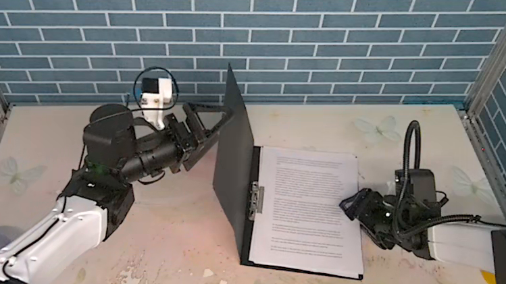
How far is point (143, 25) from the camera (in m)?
1.101
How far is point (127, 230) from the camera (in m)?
0.685
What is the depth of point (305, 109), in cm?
128.6
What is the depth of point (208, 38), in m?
1.125
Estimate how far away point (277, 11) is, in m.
1.065
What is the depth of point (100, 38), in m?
1.125
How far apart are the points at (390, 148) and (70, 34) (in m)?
0.784
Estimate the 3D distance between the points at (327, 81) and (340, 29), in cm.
15.6
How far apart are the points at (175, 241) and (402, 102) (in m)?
0.704
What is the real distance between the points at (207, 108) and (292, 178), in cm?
42.6
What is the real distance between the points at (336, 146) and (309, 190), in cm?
15.5
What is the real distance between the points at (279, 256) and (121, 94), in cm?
58.3
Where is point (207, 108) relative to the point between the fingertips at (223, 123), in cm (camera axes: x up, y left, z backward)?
1.8, 2.5, 6.4
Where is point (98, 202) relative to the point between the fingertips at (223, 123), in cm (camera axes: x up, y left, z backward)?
-11.1, 16.1, 16.1
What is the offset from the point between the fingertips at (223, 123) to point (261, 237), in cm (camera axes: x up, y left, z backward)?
-21.7, -7.8, -19.9
